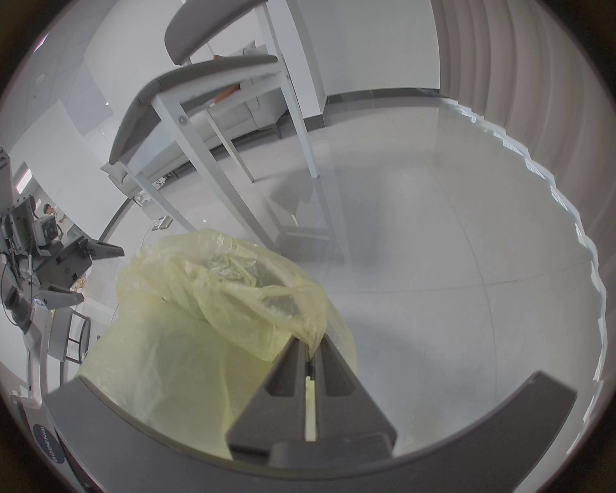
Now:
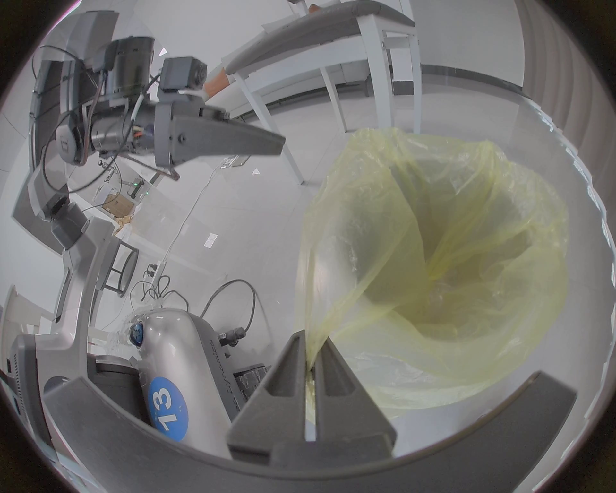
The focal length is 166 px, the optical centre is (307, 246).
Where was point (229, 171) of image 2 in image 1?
[158, 233]
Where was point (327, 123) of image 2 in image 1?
[240, 174]
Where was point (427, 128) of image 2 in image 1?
[329, 162]
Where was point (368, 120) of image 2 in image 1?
[275, 165]
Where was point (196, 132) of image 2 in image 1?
moved
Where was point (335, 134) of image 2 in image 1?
[244, 185]
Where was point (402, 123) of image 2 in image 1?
[305, 161]
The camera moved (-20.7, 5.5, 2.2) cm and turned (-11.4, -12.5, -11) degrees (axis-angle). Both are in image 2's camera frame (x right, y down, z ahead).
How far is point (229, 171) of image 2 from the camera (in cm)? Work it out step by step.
In image 1: (158, 233)
Lens distortion: too large to triangulate
Depth by eye ≈ 92.5 cm
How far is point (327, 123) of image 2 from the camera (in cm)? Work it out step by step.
In image 1: (240, 174)
Lens distortion: too large to triangulate
Depth by eye ≈ 79.5 cm
